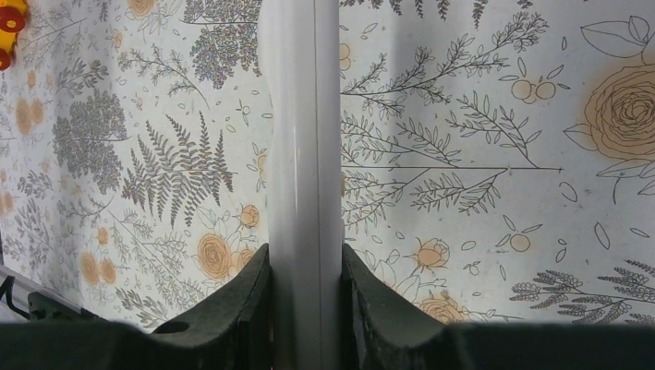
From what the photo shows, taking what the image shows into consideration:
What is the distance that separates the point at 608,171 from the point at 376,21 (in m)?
0.143

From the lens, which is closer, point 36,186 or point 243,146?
point 243,146

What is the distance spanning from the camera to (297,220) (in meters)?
0.101

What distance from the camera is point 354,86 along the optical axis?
0.248m

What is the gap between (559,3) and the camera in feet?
0.629

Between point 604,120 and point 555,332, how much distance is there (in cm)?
19.1

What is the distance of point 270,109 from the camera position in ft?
0.930

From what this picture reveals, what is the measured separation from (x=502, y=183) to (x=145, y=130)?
0.989ft

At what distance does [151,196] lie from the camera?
0.366m

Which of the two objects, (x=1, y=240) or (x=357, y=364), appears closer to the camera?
(x=357, y=364)

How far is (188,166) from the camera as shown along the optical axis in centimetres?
33.5

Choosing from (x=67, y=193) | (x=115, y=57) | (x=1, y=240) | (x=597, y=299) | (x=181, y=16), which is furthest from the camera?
(x=1, y=240)

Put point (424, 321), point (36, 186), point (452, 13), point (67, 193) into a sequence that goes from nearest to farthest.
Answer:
point (424, 321), point (452, 13), point (67, 193), point (36, 186)

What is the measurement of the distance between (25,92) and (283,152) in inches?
21.08

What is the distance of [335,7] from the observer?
3.97 inches

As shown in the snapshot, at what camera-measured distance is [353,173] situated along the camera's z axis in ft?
0.835

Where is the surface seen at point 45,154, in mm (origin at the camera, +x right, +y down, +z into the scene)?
(-344, -37, 469)

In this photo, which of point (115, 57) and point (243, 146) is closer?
point (243, 146)

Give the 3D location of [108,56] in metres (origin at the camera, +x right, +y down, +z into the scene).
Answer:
(-0.212, -0.124, 0.379)

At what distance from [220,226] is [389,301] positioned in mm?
253

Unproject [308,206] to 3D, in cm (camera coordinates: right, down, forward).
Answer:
(-0.5, 0.5, 10.0)

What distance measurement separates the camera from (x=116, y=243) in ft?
1.332

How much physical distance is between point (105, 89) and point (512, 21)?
36.1cm
